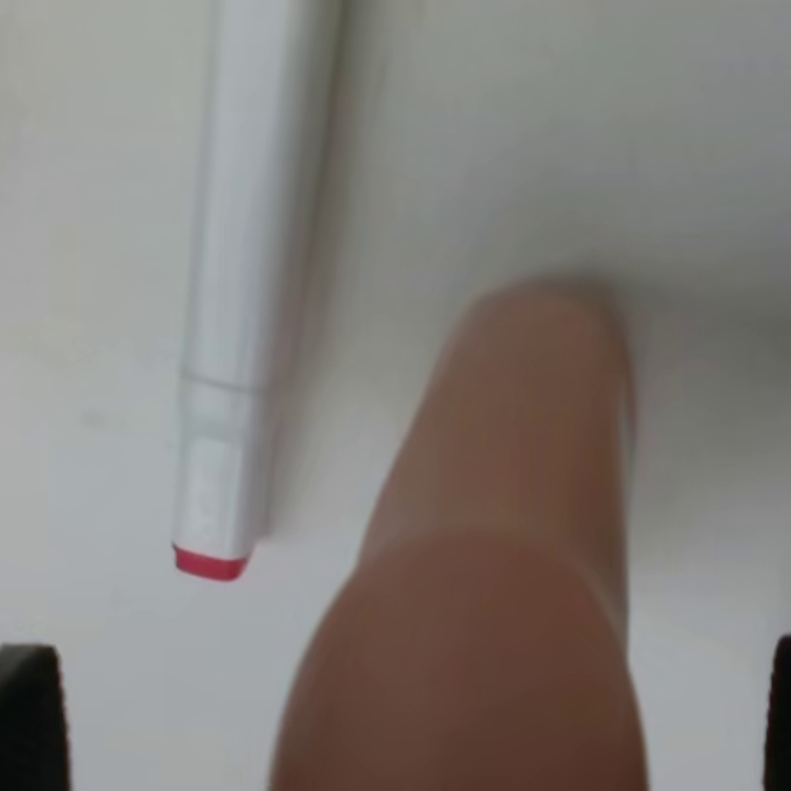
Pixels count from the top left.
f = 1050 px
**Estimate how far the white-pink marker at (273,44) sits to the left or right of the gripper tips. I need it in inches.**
Left 0.7 inches

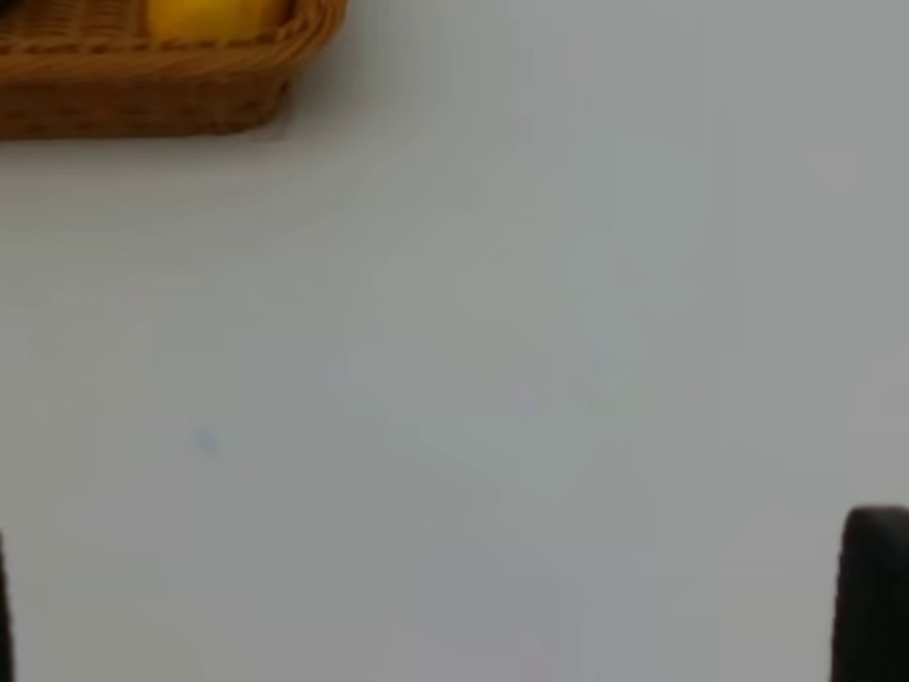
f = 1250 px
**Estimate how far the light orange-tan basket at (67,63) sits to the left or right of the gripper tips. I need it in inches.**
Left 4.8 inches

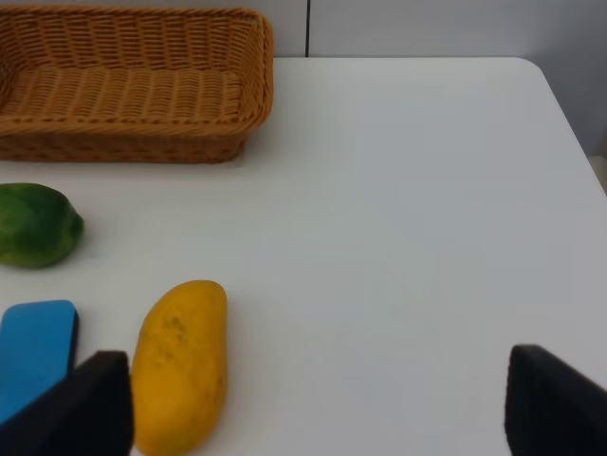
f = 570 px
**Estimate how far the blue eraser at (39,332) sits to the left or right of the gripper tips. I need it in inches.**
Left 7.4 inches

